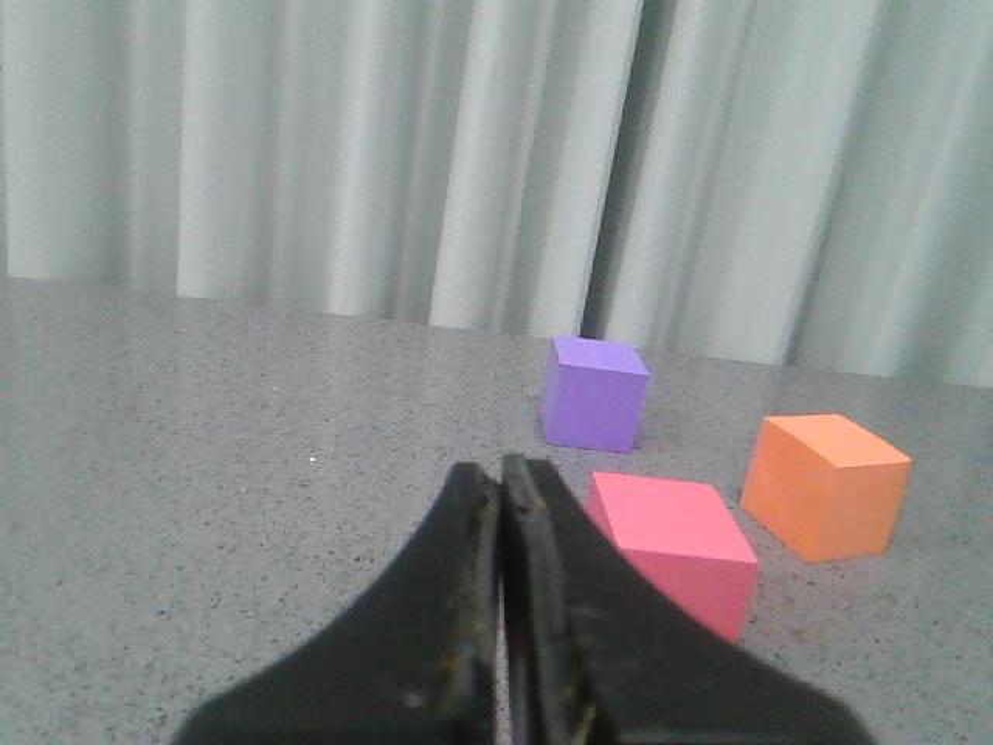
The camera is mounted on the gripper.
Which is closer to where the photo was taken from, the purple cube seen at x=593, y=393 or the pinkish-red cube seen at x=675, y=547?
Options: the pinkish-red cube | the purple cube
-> the pinkish-red cube
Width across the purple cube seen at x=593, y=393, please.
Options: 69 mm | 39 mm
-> 69 mm
